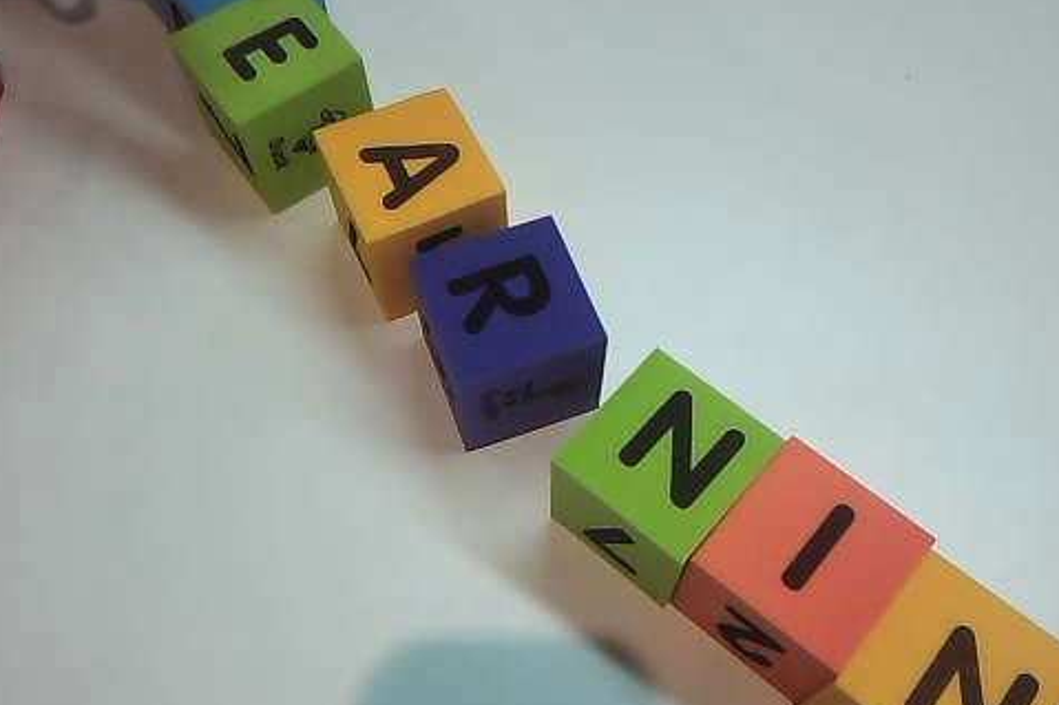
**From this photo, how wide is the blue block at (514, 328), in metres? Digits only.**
0.052

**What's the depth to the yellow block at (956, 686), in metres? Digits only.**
0.273

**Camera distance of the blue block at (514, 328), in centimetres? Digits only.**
31.5

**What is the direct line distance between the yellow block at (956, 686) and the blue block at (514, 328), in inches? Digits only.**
6.4

